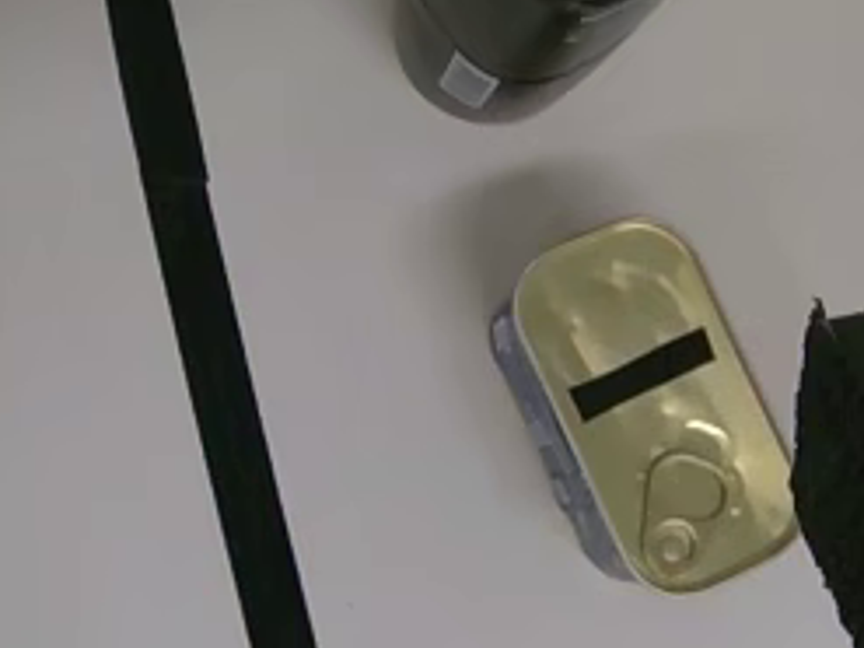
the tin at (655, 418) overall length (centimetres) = 10.1
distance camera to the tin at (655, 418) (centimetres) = 37.7
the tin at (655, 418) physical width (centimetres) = 6.2
